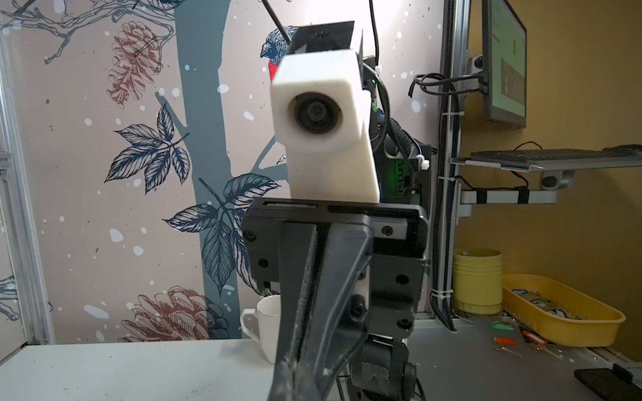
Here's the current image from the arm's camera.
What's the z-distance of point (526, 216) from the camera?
83.0 cm

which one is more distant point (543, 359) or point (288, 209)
point (543, 359)

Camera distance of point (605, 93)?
81.4 cm

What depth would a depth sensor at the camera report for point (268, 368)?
57.7 cm

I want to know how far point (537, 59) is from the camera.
78.7 cm

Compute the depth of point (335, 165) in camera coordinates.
14.8 cm

